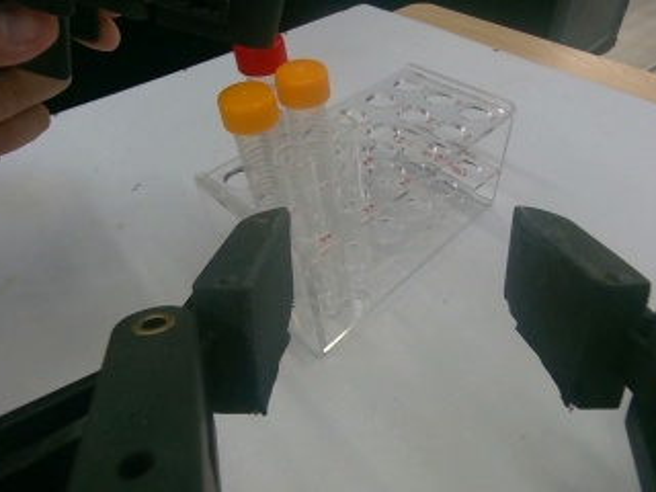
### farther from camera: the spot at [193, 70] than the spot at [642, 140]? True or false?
true

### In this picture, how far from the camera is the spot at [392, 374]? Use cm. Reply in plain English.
21.3 cm or so.

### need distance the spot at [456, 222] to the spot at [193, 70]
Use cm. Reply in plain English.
32.5 cm

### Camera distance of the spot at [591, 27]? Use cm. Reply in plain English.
152.8 cm or so.

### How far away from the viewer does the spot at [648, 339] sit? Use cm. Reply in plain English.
That's 6.8 cm.

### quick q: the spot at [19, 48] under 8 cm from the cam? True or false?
false

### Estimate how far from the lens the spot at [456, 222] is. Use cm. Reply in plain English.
27.5 cm or so.

